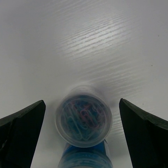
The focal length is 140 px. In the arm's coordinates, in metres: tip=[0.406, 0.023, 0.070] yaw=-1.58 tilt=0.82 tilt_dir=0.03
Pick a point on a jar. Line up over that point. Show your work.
Jar: at (83, 120)
Spot straight below the gripper: (81, 102)
Error right in the image ≈ 0.002 m
Error up in the image ≈ -0.018 m
Image right, in the arm's axes = (cos(yaw), sin(yaw)) = (cos(-1.58), sin(-1.58)) = (-0.009, -1.000)
Image up, in the arm's axes = (-sin(yaw), cos(yaw)) = (1.000, -0.009)
Move = error right · image right + error up · image up = 0.002 · (-0.009, -1.000) + (-0.018) · (1.000, -0.009) = (-0.018, -0.002) m
New position = tip + move = (0.406, 0.023) + (-0.018, -0.002) = (0.388, 0.021) m
Distance to move = √((-0.018)² + (-0.002)²) = 0.018 m
Lined up to begin with (within 0.02 m)? 0.018 < 0.02, so yes
